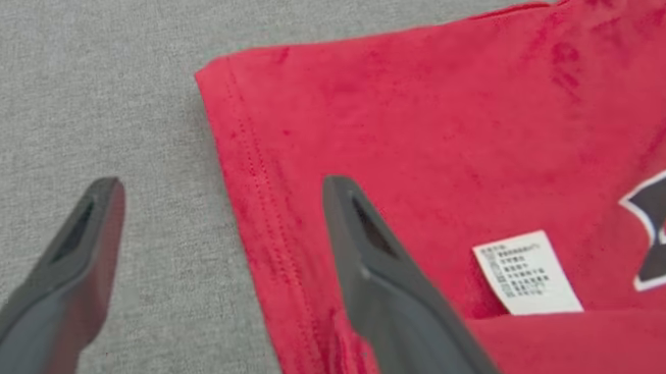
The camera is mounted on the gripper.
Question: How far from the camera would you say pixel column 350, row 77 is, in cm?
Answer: Close to 22.4 centimeters.

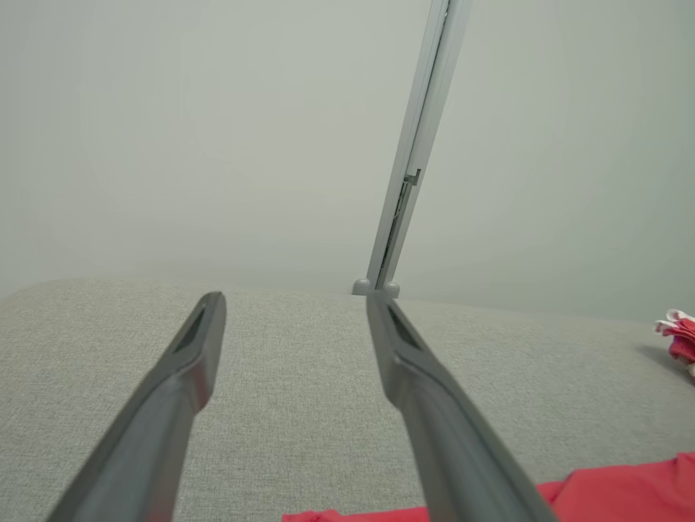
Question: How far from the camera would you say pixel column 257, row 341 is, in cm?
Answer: Close to 35.3 centimeters.

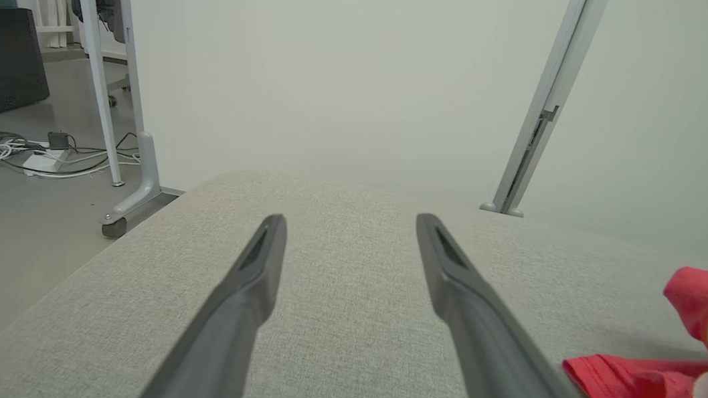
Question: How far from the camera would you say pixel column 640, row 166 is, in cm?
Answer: Close to 72.5 centimeters.

